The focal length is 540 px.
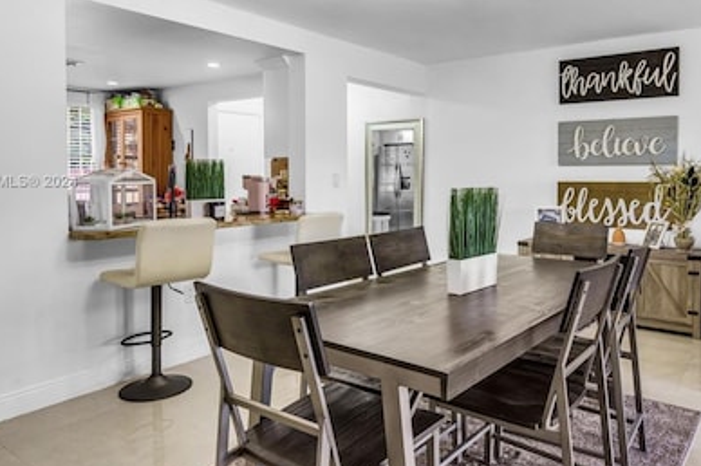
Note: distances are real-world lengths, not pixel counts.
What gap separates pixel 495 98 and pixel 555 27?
118 cm

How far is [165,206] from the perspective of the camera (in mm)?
4313

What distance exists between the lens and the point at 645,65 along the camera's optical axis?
13.7 ft

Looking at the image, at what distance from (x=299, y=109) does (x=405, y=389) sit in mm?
3362

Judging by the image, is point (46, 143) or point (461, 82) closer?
point (46, 143)

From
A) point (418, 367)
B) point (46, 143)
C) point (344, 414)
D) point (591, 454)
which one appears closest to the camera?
point (418, 367)

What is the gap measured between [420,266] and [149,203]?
1.87 m

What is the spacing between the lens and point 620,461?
7.13ft

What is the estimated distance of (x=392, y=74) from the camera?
5.28 m

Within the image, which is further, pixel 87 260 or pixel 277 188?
pixel 277 188

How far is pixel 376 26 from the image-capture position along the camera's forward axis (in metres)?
4.19

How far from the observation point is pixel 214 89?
22.2 ft

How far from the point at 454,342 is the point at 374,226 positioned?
5.05 meters

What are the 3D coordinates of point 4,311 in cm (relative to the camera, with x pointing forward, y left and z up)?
(304, 171, -37)

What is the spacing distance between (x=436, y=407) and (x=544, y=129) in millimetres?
3552

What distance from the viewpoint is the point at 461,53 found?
5.10m

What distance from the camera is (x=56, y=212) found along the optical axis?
317cm

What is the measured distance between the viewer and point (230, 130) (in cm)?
727

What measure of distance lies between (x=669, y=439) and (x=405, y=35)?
348cm

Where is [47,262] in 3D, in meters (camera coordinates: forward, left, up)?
(3.17, 1.58, -0.14)

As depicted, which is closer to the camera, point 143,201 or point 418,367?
point 418,367

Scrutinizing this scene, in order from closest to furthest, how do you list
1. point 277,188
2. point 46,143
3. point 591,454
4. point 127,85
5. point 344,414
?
point 344,414, point 591,454, point 46,143, point 277,188, point 127,85

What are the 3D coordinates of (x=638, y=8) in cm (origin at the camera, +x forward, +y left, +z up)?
(349, -205, 160)
